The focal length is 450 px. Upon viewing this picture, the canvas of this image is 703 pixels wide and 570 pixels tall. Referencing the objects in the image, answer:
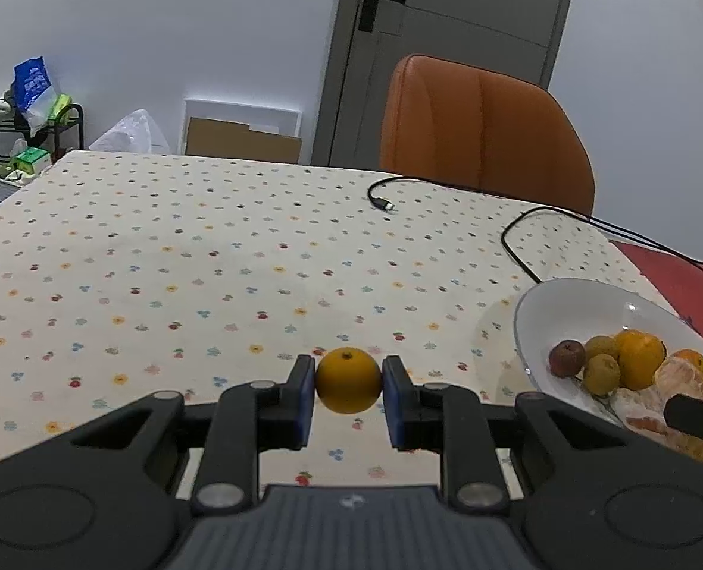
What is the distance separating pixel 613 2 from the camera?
3.609ft

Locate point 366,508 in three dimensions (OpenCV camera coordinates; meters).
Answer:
(0.002, 0.033, 0.059)

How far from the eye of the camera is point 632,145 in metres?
1.094

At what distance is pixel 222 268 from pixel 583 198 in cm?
69.6

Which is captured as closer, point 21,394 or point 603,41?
point 21,394

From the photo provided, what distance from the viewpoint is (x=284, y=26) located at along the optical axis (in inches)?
56.22

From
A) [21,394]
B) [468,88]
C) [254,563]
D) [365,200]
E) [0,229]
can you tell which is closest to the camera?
[254,563]

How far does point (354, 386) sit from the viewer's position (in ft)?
0.457

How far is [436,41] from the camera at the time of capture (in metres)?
1.482

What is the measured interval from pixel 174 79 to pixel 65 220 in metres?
1.455

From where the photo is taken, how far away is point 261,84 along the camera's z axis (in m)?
1.547

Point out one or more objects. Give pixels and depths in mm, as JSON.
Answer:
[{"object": "peeled fruit", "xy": [677, 382], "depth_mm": 196}]

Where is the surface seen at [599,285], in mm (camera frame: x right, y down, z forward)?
(201, 2, 320)

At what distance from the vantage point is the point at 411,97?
0.584 m

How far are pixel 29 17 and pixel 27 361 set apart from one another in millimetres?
1964

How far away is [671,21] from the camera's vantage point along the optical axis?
844 millimetres

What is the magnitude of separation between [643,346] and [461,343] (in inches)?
5.23

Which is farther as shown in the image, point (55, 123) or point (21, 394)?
point (55, 123)
